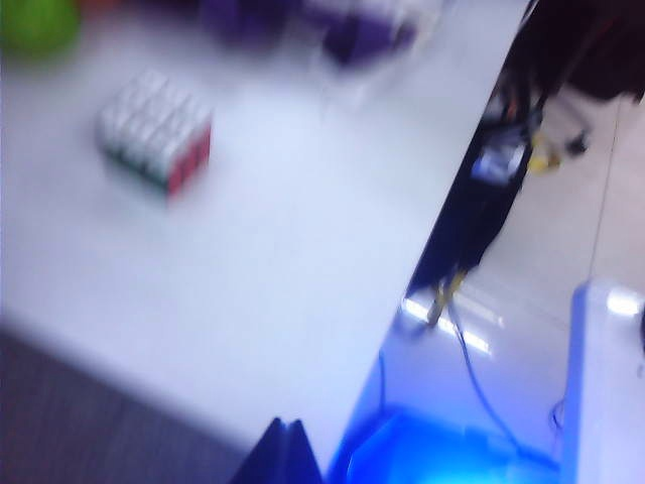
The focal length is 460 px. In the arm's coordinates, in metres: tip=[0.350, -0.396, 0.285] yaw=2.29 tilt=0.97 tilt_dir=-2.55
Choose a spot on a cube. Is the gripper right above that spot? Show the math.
Cube: pixel (153, 128)
Where the gripper would land: (244, 454)
Error right in the image ≈ -0.088 m
Error up in the image ≈ 0.208 m
Image right, in the arm's axes = (cos(yaw), sin(yaw)) = (cos(2.29), sin(2.29)) = (-0.659, 0.752)
Image up, in the arm's axes = (-sin(yaw), cos(yaw)) = (-0.752, -0.659)
Move = error right × image right + error up × image up = -0.088 × (-0.659, 0.752) + 0.208 × (-0.752, -0.659) = (-0.098, -0.203) m
Goal = tip + move = (0.350, -0.396) + (-0.098, -0.203) = (0.252, -0.599) m
Length of the move = √((-0.098)² + (-0.203)²) = 0.225 m
Lined up (within 0.02 m)? 0.225 ≥ 0.02, so no
